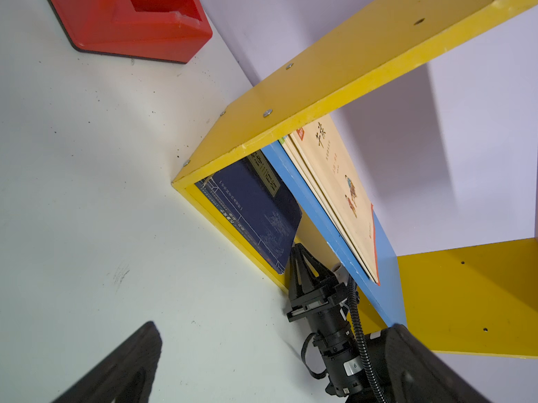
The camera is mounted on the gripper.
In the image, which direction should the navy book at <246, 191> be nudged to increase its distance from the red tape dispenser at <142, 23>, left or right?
Right.
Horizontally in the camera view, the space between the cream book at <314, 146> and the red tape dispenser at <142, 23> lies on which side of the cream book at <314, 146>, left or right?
Left.
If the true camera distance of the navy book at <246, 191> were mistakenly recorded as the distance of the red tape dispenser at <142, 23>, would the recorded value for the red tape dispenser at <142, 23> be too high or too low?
Too high.
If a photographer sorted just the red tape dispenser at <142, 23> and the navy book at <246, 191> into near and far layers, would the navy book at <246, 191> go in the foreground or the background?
The background.
